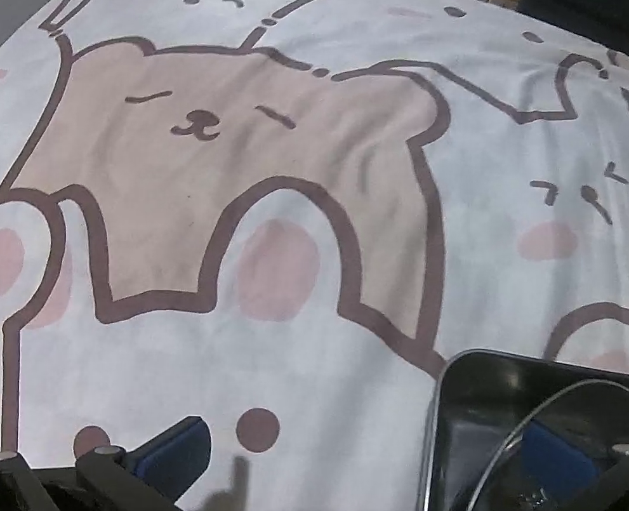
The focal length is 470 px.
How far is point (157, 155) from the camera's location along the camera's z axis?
298 millimetres

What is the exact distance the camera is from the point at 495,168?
315 mm

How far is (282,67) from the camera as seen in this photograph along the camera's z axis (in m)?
0.36

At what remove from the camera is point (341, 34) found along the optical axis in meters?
0.40

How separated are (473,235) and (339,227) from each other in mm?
83

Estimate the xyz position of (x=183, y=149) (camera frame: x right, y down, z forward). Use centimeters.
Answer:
(-8.7, -7.1, 30.2)

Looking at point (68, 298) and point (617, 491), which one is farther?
point (68, 298)

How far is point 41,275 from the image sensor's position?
0.805 ft

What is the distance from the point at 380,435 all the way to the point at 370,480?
0.073 ft

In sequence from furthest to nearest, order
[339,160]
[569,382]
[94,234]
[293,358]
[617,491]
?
[339,160], [94,234], [293,358], [569,382], [617,491]

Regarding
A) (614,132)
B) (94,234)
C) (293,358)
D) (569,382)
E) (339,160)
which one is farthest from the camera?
(614,132)

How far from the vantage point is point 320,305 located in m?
0.25

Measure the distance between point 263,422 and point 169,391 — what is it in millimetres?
48

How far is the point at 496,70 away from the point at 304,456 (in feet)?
1.19

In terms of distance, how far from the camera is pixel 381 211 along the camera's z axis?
28.5cm

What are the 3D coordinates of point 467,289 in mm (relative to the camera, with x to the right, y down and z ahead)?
(86, 19, 258)

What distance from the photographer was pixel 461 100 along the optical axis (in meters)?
0.36

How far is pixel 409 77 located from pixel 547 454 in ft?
1.06

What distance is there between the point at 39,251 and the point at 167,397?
0.416 ft

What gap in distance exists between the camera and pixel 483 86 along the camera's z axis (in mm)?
371

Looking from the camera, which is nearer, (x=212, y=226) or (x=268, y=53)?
(x=212, y=226)

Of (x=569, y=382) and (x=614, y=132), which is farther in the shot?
(x=614, y=132)

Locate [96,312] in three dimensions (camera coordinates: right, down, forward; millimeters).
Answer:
(-118, 28, 236)
